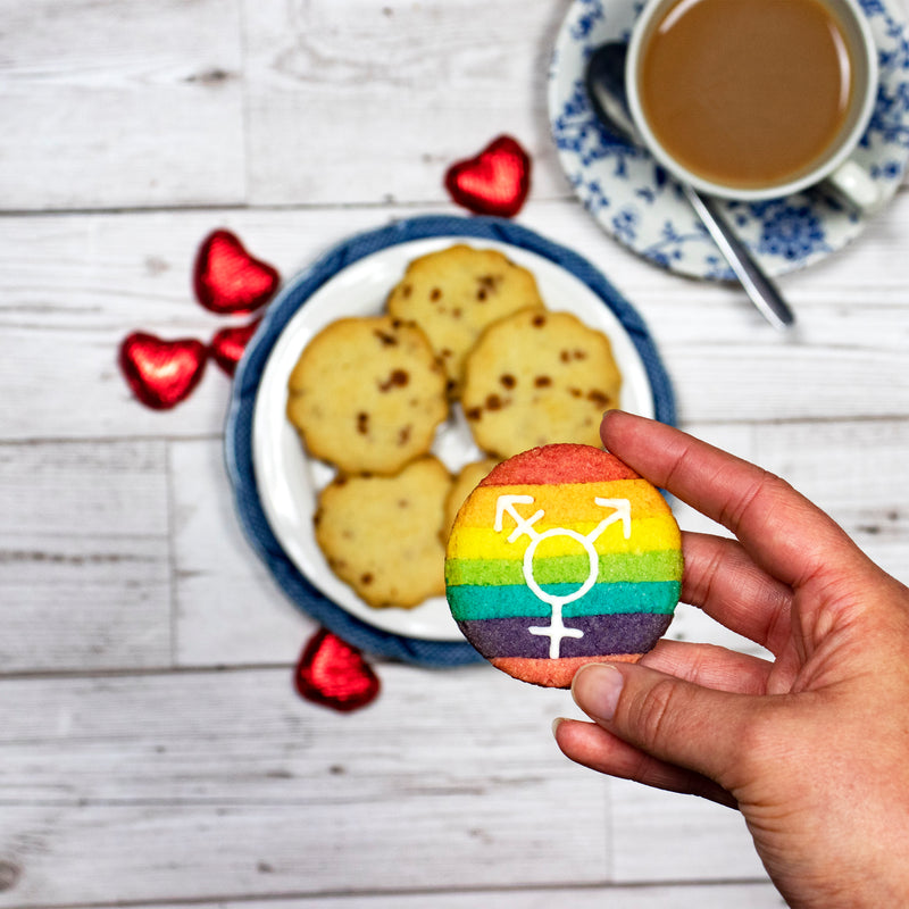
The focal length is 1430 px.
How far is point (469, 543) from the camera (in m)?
0.439
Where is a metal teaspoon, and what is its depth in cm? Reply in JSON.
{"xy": [701, 205], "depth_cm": 52.6}
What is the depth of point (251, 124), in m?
0.557
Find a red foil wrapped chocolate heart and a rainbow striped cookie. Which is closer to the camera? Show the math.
Red foil wrapped chocolate heart: pixel (161, 368), depth ≈ 55.3 cm
Rainbow striped cookie: pixel (561, 563), depth ≈ 43.3 cm
Comparison: 43.3 < 55.3
Closer: rainbow striped cookie
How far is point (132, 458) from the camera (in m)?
0.560
